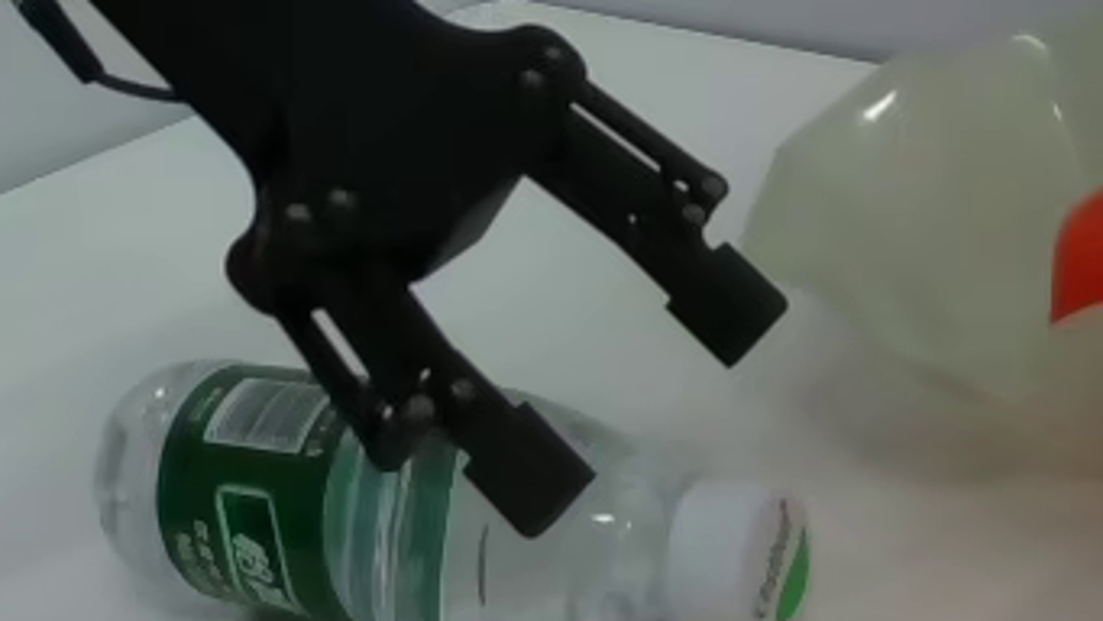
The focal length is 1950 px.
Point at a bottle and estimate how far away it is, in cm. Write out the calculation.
Pixel: (237, 496)
Edge pixels: (94, 475), (807, 565)
Size in pixels = √((807 − 94)² + (565 − 475)²) = 719 px
Real size ≈ 17.5 cm
Distance = focal length × real size / size in pixels = 1950 × 17.5 / 719 = 47.5 cm
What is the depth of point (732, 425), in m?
0.516
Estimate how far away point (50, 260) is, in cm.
80.0
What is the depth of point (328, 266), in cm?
36.1
